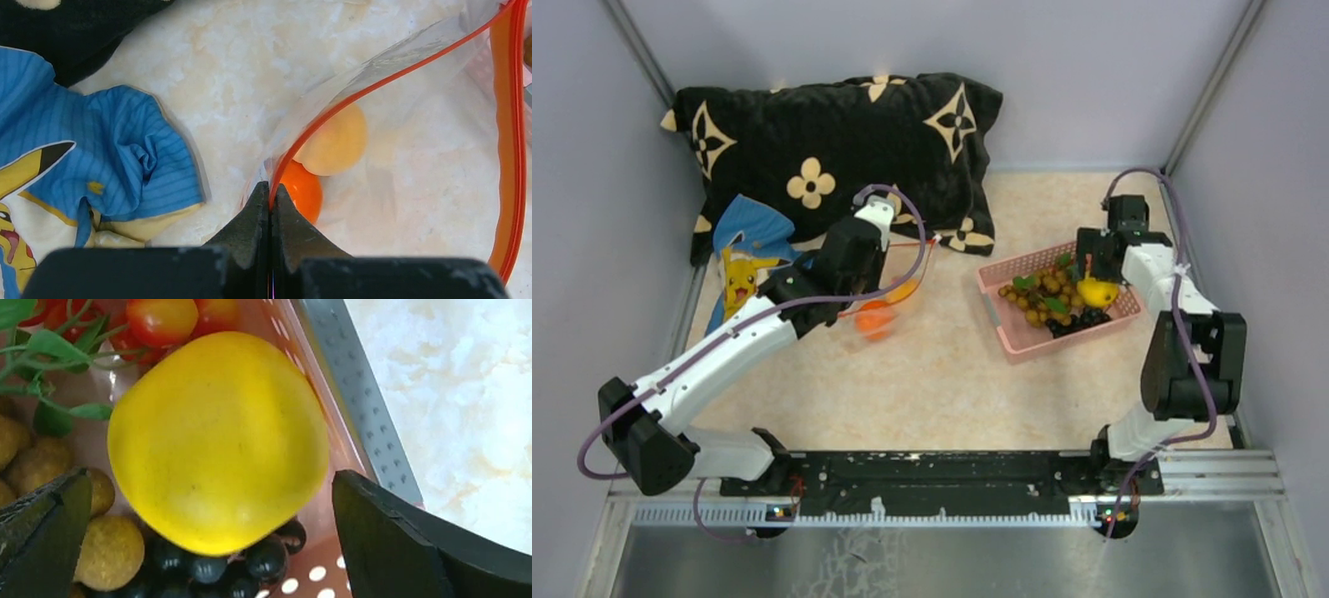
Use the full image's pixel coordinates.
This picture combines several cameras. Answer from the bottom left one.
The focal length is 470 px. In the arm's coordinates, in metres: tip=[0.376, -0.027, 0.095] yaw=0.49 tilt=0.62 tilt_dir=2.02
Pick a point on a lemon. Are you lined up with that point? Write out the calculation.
Lemon: pixel (220, 441)
Going straight down, the gripper lands at: (212, 473)
Error right in the image ≈ 0.002 m
Error up in the image ≈ 0.012 m
Image right, in the arm's axes = (cos(yaw), sin(yaw)) = (cos(0.49), sin(0.49)) = (0.882, 0.471)
Image up, in the arm's axes = (-sin(yaw), cos(yaw)) = (-0.471, 0.882)
Move = error right × image right + error up × image up = 0.002 × (0.882, 0.471) + 0.012 × (-0.471, 0.882) = (-0.004, 0.012) m
Goal = tip + move = (0.376, -0.027) + (-0.004, 0.012) = (0.372, -0.015) m
Distance to move = √((-0.004)² + 0.012²) = 0.013 m
Lined up (within 0.02 m)? 0.013 < 0.02, so yes
